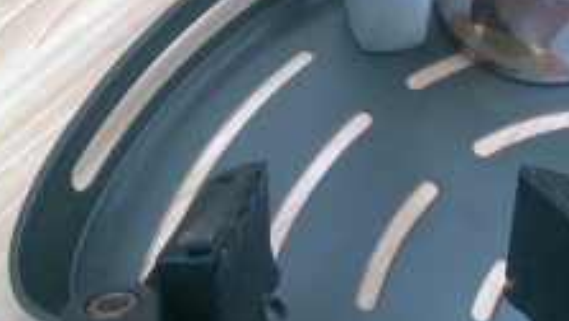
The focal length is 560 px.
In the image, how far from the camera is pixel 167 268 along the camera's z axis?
76 mm

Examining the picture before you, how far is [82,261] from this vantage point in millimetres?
215

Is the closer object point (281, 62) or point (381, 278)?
point (381, 278)

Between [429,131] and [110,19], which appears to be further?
[110,19]

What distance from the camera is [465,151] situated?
215 millimetres

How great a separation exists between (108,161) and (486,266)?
0.487 feet

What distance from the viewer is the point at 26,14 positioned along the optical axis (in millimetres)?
277

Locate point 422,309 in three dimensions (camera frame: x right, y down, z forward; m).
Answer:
(0.049, 0.053, 0.190)

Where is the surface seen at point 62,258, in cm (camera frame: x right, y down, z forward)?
(-7.9, 3.6, 20.6)

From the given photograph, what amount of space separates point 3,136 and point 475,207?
0.197 metres

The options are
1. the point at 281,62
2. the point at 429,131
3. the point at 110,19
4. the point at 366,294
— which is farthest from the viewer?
the point at 110,19

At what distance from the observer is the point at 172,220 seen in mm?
219

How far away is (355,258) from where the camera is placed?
0.202 metres

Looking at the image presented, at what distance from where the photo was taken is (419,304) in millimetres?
191

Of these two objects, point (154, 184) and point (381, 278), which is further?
point (154, 184)

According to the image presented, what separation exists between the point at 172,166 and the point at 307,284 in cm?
7.4

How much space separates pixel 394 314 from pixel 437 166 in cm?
6.1

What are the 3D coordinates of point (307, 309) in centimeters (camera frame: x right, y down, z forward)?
(0.9, 5.4, 19.6)

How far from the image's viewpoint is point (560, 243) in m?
0.085

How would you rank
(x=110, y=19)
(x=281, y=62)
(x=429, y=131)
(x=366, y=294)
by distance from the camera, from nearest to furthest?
(x=366, y=294)
(x=429, y=131)
(x=281, y=62)
(x=110, y=19)

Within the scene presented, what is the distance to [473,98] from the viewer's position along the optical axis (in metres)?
0.225

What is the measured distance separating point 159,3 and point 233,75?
0.057 metres

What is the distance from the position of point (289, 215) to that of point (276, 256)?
0.017m
